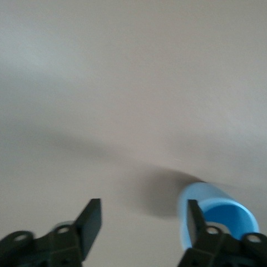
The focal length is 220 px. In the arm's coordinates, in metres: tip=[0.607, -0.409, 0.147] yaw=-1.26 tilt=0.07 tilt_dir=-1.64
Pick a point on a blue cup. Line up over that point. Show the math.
Blue cup: at (217, 213)
Going straight down, the gripper lands at: (142, 168)
Offset right in the picture ≈ 0.092 m
Offset up in the picture ≈ -0.047 m
Picture right, in the arm's axes = (cos(yaw), sin(yaw)) = (cos(-1.26), sin(-1.26)) = (0.306, -0.952)
Picture up, in the arm's axes = (-sin(yaw), cos(yaw)) = (0.952, 0.306)
Move = offset right × picture right + offset up × picture up = 0.092 × (0.306, -0.952) + (-0.047) × (0.952, 0.306) = (-0.017, -0.102) m
New position = tip + move = (0.607, -0.409) + (-0.017, -0.102) = (0.590, -0.511) m
Distance to move = √((-0.017)² + (-0.102)²) = 0.103 m
Lined up before the move (within 0.02 m)? 0.103 ≥ 0.02, so no
